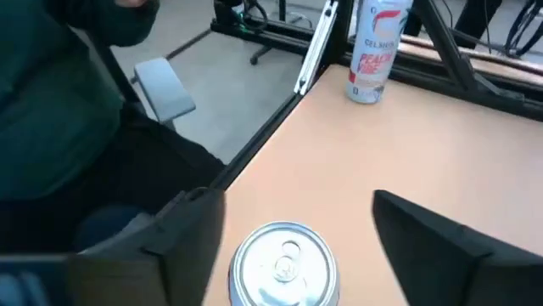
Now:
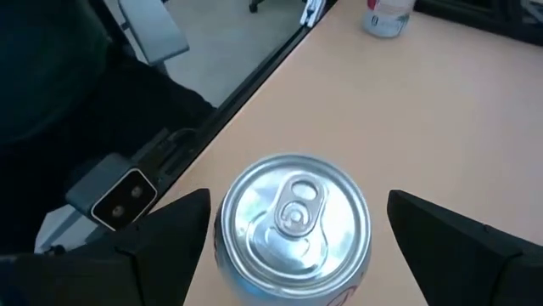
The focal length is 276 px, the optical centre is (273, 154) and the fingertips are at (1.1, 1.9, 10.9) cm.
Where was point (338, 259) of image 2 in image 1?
[315, 297]
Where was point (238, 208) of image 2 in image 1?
[245, 262]
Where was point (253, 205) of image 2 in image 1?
[255, 260]
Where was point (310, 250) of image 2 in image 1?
[294, 291]
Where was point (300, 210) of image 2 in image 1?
[288, 262]
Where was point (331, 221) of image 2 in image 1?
[309, 269]
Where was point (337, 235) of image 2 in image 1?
[313, 280]
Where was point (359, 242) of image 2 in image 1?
[328, 284]
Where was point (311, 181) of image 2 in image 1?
[296, 241]
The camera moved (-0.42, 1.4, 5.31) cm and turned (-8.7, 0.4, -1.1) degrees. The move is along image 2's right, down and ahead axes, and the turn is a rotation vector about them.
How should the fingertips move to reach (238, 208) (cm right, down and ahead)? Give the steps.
In image 1: (245, 262)
Lens distortion: small
With the camera's turn undone = (245, 262) rotated by (8.7, -0.4, 1.1) degrees = (243, 216)
Parallax in y = 216 - 208 = 8 px, too small to triangulate
Depth by eye ~ 9.7 cm
Right of the camera = (x - centre x) * depth / focal length = (238 - 273) * 9.7 / 276 = -1.2 cm
Down from the camera = (y - centre y) * depth / focal length = (208 - 154) * 9.7 / 276 = 1.9 cm
From the fingertips = (right, down, depth) - fingertips = (-1.2, 1.9, 9.7) - (1.1, 1.9, 10.9) = (-2.3, 0.0, -1.2) cm
Between the fingers? maybe
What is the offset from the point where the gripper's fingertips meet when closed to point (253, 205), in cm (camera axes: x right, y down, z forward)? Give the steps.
In image 1: (255, 260)
Lens distortion: small
With the camera's turn undone = (255, 260) rotated by (8.7, -0.4, 1.1) degrees = (252, 214)
Parallax in y = 214 - 205 = 9 px, too small to triangulate
Depth by eye ~ 9.8 cm
Right of the camera = (x - centre x) * depth / focal length = (253 - 273) * 9.8 / 276 = -0.7 cm
Down from the camera = (y - centre y) * depth / focal length = (205 - 154) * 9.8 / 276 = 1.8 cm
From the fingertips = (right, down, depth) - fingertips = (-0.7, 1.8, 9.8) - (1.1, 1.9, 10.9) = (-1.8, -0.1, -1.1) cm
Between the fingers? yes
